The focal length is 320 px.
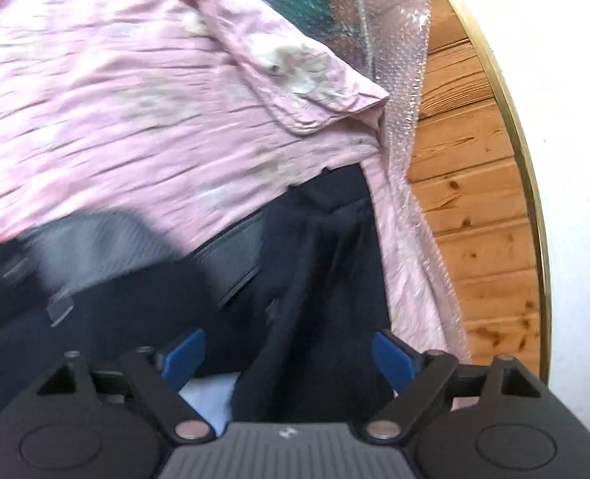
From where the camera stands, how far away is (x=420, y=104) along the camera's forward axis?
42.5cm

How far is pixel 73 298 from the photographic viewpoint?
15.8 centimetres

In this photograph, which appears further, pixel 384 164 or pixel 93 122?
pixel 384 164

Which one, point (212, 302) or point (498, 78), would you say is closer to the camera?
point (212, 302)

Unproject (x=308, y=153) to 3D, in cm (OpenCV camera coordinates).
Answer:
(1.5, -9.8, 35.6)

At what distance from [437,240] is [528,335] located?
0.25 metres

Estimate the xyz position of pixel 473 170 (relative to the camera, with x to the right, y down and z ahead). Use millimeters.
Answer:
(266, -106, 416)

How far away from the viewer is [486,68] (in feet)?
1.13

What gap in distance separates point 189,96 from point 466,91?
37.1cm

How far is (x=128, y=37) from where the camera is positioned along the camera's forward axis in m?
0.20

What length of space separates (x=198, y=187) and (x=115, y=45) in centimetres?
14.6

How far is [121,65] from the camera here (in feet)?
0.66

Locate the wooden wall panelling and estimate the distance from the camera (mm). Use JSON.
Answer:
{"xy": [472, 209], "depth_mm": 439}

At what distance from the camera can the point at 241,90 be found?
0.29 metres

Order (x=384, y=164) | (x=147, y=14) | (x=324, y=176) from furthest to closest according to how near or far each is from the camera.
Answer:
(x=384, y=164)
(x=324, y=176)
(x=147, y=14)

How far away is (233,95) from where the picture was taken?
0.935 feet

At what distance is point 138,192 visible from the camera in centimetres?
20.5

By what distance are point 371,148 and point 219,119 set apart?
0.26 m
